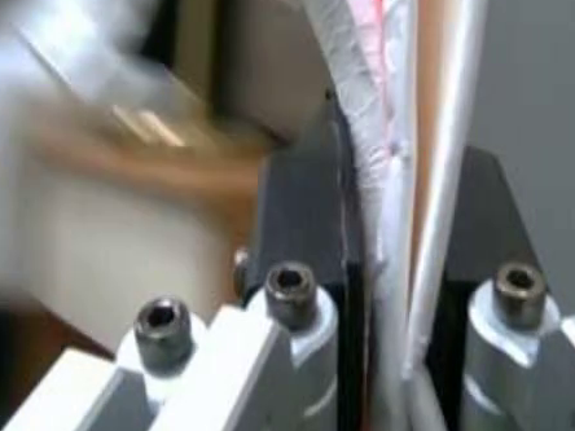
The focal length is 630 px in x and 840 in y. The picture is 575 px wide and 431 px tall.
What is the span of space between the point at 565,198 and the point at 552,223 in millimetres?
26

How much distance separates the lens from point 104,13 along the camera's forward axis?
901 mm

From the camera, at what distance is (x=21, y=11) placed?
2.830ft

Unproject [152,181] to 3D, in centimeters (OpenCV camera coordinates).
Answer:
(-12.7, -2.4, 59.8)

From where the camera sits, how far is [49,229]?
0.78 metres

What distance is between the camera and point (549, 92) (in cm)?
71.1

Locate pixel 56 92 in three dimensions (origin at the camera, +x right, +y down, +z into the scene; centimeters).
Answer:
(-29.4, -11.8, 81.0)

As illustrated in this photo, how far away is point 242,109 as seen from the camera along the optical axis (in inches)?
39.38

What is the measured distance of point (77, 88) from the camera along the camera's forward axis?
820 mm

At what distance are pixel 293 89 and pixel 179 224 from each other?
39.3cm

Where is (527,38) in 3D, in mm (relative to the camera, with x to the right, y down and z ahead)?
(283, -157, 722)

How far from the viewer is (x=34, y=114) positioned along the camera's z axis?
2.607 ft

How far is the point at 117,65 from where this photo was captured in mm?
894

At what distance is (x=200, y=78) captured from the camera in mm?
843
